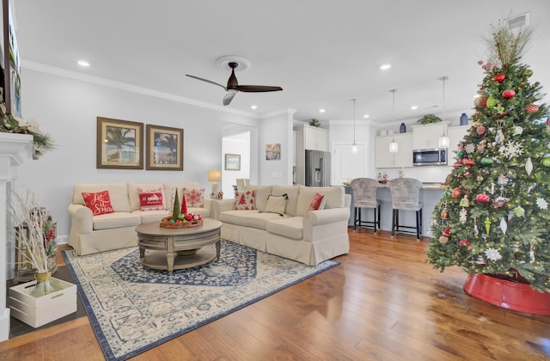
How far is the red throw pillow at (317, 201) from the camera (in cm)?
359.4
